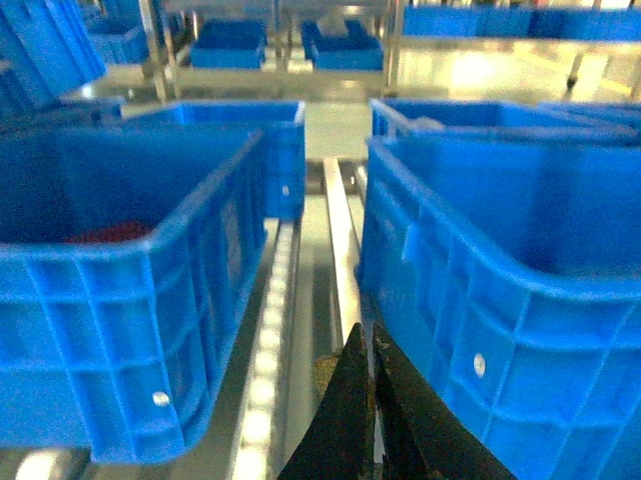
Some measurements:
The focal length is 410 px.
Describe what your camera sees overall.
Large blue plastic bins stand in two rows with a narrow gap running between them, and more blue bins are visible further back. Pale metal rails run along the gap, and a metal frame stands behind. A dark pointed gripper reaches in from the bottom of the view.

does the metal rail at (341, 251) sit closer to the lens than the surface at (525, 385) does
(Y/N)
N.

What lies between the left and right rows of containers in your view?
A narrow gap with pale rails

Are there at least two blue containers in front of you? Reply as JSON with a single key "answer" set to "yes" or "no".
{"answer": "yes"}

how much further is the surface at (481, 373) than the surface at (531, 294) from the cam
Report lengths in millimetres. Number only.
37

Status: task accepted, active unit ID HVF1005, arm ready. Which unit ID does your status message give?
HVF1005

